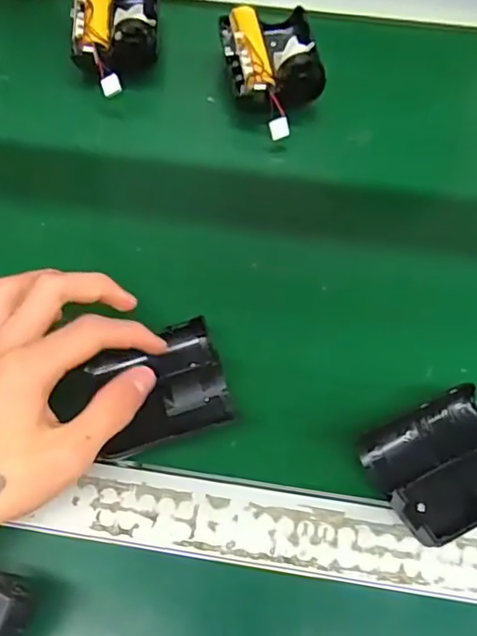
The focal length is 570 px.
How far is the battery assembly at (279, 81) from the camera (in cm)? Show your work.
Edge pixels: (276, 22), (276, 141)
Actual size ≈ 8.9 cm
Size in pixels = 141 - 22 = 119 px
Depth = focal length * actual size / size in pixels = 570 * 8.9 / 119 = 42.6 cm
